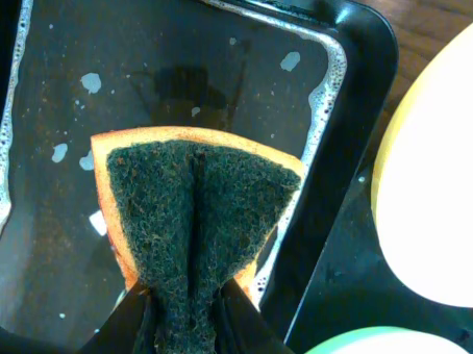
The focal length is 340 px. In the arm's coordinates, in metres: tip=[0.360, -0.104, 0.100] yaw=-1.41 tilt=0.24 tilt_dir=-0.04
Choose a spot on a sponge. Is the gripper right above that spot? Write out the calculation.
Sponge: at (198, 186)
Spot straight below the gripper: (183, 286)
Gap right in the image ≈ 0.004 m
Gap up in the image ≈ 0.029 m
Image right, in the arm's axes = (cos(yaw), sin(yaw)) = (cos(-1.41), sin(-1.41)) = (0.160, -0.987)
Image up, in the arm's axes = (-sin(yaw), cos(yaw)) = (0.987, 0.160)
Move = gap right × image right + gap up × image up = 0.004 × (0.160, -0.987) + 0.029 × (0.987, 0.160) = (0.029, 0.001) m
Goal = tip + move = (0.360, -0.104) + (0.029, 0.001) = (0.389, -0.103) m
Length of the move = √(0.029² + 0.001²) = 0.029 m
Lined up (within 0.02 m)? 0.029 ≥ 0.02, so no
